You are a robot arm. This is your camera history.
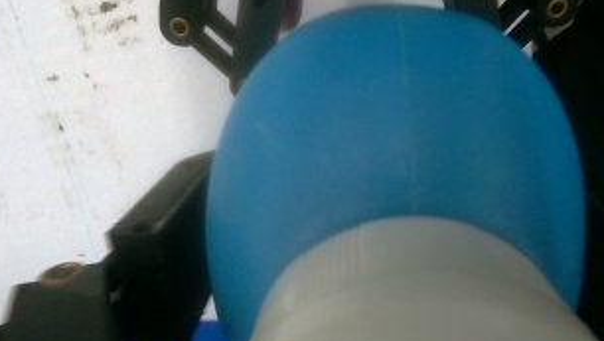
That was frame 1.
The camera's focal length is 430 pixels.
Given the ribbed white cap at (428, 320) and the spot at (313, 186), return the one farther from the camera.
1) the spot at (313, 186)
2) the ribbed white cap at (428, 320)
1
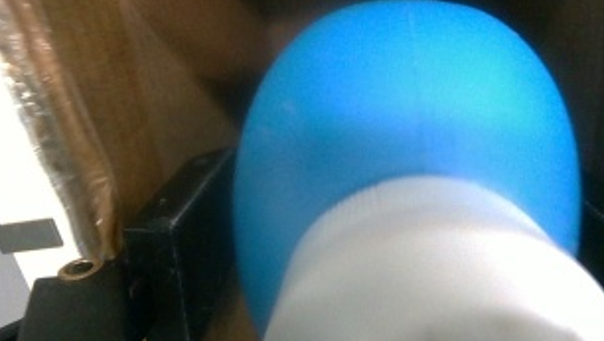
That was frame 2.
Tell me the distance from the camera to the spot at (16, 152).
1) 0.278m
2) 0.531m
1
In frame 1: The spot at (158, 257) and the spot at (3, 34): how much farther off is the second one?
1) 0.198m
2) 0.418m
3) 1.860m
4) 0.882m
1
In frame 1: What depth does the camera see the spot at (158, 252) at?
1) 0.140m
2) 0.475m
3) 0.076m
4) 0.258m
3
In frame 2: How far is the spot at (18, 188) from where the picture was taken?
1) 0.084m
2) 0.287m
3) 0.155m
2
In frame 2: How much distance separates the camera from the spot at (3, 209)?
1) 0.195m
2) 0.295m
2
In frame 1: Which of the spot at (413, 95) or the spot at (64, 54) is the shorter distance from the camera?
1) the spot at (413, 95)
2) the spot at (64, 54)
1
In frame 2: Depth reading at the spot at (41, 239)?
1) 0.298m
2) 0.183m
1
